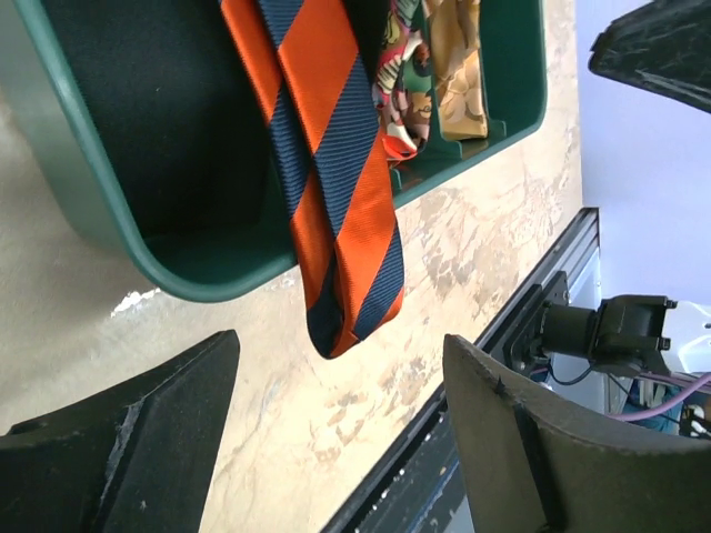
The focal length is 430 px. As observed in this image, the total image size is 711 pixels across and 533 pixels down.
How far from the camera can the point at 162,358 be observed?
0.205 meters

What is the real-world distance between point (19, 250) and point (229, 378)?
0.321ft

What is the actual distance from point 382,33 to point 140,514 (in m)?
0.160

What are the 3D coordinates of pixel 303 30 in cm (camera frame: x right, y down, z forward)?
(-1.8, -7.4, 13.3)

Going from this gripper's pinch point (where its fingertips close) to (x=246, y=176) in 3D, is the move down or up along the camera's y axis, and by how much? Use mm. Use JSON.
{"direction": "up", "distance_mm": 59}

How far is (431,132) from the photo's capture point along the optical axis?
24.3 cm

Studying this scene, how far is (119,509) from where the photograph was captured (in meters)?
0.074

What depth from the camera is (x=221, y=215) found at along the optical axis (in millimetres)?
166

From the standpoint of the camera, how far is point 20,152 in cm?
15.7

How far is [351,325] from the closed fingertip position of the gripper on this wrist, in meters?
0.008

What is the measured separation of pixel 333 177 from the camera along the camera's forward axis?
0.449 feet

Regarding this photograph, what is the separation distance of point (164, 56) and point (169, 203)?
47 millimetres

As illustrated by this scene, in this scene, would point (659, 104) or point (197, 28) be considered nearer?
point (197, 28)

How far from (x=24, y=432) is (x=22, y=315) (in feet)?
0.404

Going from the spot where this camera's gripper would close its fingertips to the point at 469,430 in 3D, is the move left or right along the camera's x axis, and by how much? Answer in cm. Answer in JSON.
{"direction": "right", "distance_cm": 3.6}

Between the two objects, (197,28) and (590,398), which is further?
(590,398)

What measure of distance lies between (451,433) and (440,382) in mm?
59

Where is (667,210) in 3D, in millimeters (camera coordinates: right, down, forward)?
(482, -95, 678)

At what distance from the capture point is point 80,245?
0.175 m

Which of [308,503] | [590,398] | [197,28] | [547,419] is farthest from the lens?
[590,398]

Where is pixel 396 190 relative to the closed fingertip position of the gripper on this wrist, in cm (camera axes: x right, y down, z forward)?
(2.3, -6.1, 4.8)

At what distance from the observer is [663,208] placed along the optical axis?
0.681m

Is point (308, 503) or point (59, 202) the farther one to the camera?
point (308, 503)

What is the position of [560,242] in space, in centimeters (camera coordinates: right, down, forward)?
(29.0, -4.0, 63.2)

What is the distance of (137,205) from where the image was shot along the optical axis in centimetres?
14.1

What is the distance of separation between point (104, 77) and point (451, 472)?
1.412 feet

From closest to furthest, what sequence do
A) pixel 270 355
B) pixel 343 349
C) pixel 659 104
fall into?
pixel 343 349, pixel 270 355, pixel 659 104
